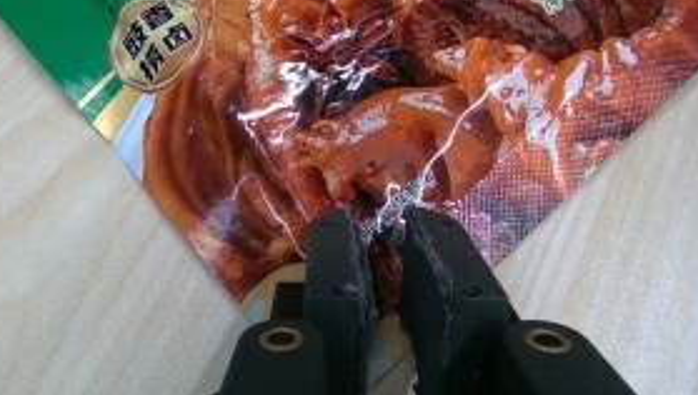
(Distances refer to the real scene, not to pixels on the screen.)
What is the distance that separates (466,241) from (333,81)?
0.182 ft

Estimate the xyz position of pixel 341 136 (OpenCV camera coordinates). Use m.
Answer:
(-0.001, -0.011, 0.102)

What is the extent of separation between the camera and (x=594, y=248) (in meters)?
0.118

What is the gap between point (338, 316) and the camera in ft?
0.239

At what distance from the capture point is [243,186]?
117mm

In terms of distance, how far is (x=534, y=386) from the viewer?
0.061 m

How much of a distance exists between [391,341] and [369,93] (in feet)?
0.178

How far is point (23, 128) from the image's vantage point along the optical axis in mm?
130

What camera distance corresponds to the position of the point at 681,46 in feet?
0.447

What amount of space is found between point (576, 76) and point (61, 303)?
12.6cm

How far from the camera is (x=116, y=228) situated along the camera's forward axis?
11.9 cm

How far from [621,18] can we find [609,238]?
0.057 meters

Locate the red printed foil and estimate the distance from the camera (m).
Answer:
(404, 71), 0.125 m

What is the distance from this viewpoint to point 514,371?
0.213 ft

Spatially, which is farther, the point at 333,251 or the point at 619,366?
the point at 619,366

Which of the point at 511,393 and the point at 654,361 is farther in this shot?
the point at 654,361

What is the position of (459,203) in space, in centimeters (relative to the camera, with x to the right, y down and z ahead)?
(2.2, 0.1, 10.8)
